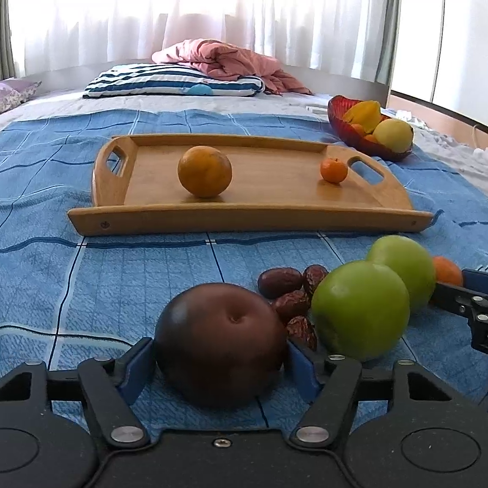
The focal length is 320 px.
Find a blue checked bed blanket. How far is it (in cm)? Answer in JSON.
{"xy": [12, 270], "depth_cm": 20.5}
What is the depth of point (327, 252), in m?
0.267
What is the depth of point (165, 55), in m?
1.164
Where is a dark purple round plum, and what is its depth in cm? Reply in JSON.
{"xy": [221, 342], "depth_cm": 12.3}
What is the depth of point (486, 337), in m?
0.127
